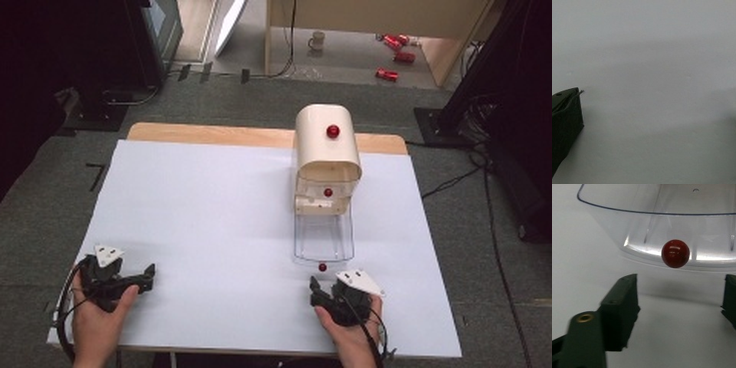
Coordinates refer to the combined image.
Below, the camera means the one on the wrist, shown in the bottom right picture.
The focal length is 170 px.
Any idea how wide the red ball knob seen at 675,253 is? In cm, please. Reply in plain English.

I'd say 1.7 centimetres.

